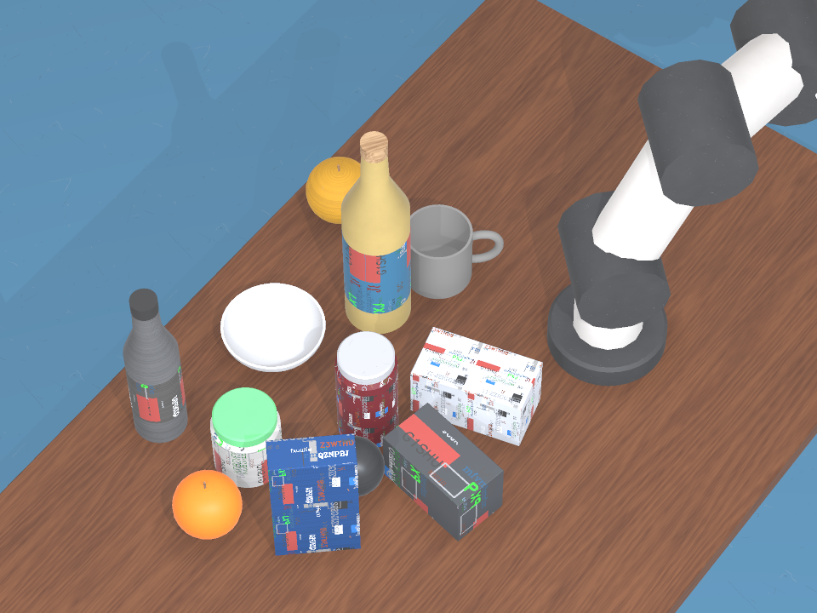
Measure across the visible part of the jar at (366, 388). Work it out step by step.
Actual size ≈ 6.6 cm
Opposite edges: (336, 390), (398, 387)
Size in pixels = sqrt((398 - 336)^2 + (390 - 387)^2) = 62 px
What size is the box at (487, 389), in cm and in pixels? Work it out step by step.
Actual size ≈ 14.5 cm
Opposite edges: (414, 365), (536, 406)
Size in pixels = sqrt((536 - 414)^2 + (406 - 365)^2) = 129 px
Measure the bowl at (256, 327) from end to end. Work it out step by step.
Actual size ≈ 11.8 cm
Opposite edges: (220, 327), (324, 327)
Size in pixels = 324 - 220 = 104 px
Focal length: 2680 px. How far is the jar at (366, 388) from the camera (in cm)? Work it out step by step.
Depth = focal length * actual size / size in pixels = 2680 * 6.6 / 62 = 285.3 cm
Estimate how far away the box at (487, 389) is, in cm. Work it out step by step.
Depth = focal length * actual size / size in pixels = 2680 * 14.5 / 129 = 301.2 cm
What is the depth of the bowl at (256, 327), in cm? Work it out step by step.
Depth = focal length * actual size / size in pixels = 2680 * 11.8 / 104 = 304.1 cm
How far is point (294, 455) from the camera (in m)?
2.770
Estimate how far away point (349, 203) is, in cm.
292.1
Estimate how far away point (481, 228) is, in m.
3.158
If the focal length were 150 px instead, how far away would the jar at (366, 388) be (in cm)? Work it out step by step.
Depth = focal length * actual size / size in pixels = 150 * 6.6 / 62 = 16.0 cm
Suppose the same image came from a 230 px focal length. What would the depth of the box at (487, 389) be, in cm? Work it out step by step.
Depth = focal length * actual size / size in pixels = 230 * 14.5 / 129 = 25.9 cm
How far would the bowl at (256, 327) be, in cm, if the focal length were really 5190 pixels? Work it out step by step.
Depth = focal length * actual size / size in pixels = 5190 * 11.8 / 104 = 588.9 cm
